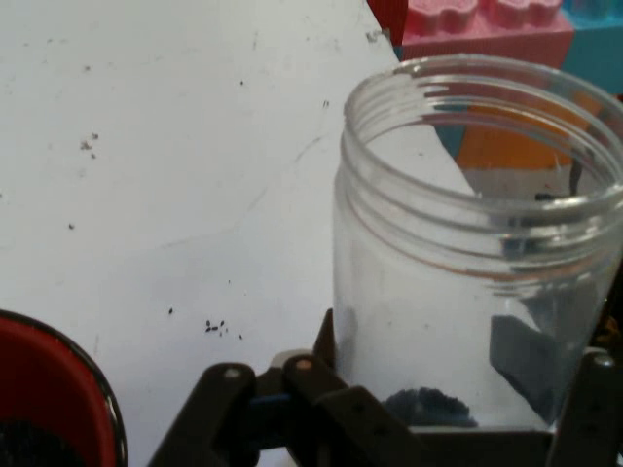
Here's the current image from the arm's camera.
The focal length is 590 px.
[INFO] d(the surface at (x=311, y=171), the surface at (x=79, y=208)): 14 cm
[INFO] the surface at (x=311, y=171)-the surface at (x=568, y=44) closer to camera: the surface at (x=311, y=171)
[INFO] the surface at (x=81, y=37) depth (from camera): 48 cm
